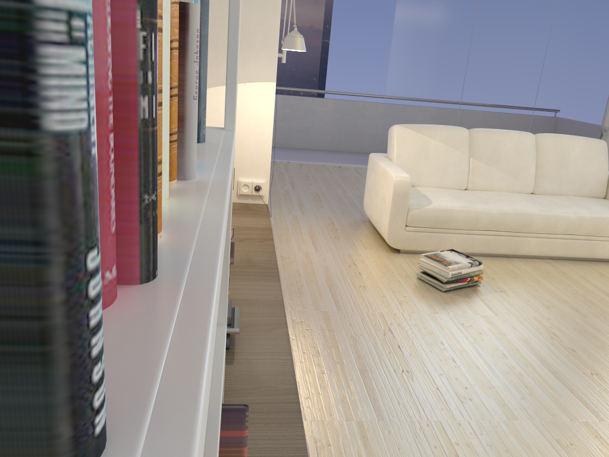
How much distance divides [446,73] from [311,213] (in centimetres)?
316

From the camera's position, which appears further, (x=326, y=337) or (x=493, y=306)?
(x=493, y=306)

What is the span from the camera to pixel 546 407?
7.03 feet

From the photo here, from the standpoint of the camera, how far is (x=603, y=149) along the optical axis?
4404mm

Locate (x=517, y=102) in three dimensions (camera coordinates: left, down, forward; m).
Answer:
(-2.74, -1.62, 6.77)

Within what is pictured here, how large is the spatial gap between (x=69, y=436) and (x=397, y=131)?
417 centimetres

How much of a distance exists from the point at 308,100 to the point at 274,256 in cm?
494

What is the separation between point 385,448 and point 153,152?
1.73 m

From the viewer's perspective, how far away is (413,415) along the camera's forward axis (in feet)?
6.61

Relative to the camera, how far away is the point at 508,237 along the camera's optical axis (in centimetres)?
383

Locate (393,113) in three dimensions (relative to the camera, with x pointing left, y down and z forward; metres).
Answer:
(-1.12, -1.45, 6.65)

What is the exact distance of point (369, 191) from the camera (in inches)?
167

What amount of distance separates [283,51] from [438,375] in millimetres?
2676

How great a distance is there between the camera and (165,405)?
240 millimetres

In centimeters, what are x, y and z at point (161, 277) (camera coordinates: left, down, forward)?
(10, 3, 37)

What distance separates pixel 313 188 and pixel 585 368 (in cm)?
344

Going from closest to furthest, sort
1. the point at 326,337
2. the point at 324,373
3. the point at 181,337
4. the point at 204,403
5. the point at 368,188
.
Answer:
the point at 204,403 → the point at 181,337 → the point at 324,373 → the point at 326,337 → the point at 368,188

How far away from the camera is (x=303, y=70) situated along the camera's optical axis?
42.2 feet

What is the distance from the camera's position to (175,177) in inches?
24.6

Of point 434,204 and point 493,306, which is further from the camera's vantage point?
point 434,204

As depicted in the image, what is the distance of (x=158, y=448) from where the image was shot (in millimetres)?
214

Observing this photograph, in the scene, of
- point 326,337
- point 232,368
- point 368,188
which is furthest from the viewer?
point 368,188

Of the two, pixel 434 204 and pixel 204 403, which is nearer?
pixel 204 403
